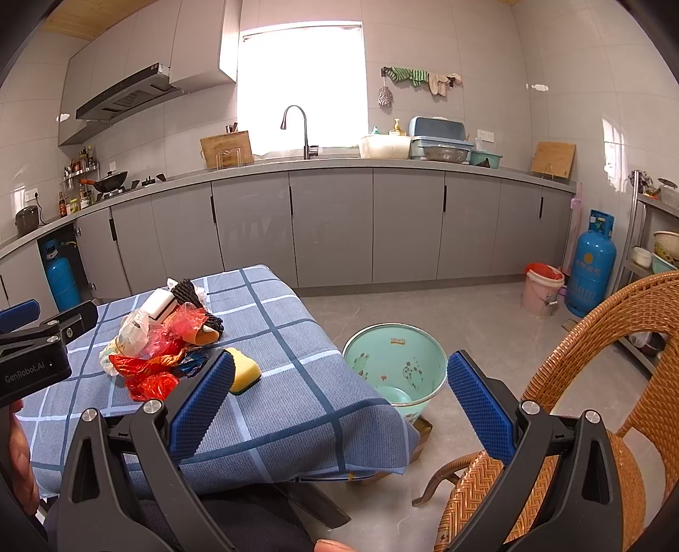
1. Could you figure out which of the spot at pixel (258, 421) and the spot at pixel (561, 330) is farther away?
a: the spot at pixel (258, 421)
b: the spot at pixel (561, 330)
b
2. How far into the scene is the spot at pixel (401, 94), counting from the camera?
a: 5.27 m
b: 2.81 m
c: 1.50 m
c
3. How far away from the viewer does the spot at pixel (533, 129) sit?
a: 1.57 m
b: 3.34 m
a
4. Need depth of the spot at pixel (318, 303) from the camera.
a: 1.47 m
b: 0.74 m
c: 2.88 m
a
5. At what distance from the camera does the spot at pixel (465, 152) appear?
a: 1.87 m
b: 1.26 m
b
